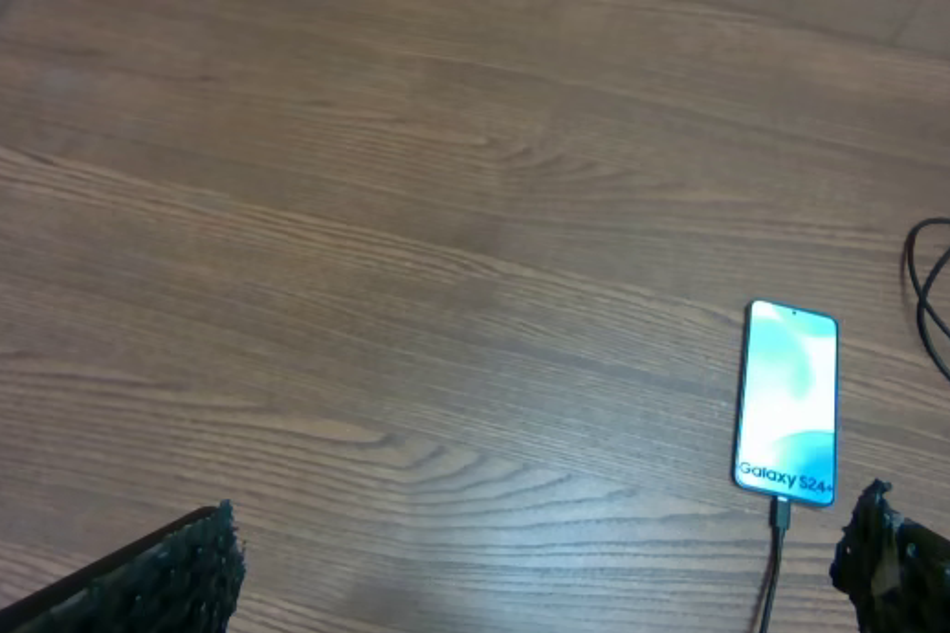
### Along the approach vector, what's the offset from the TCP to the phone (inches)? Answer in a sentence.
Along the gripper's pointing direction, the phone lies ahead of the fingertips by 11.7 inches.

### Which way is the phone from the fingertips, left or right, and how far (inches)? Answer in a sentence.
Centering the tool tip on the phone calls for a sideways translation of 7.8 inches to the right.

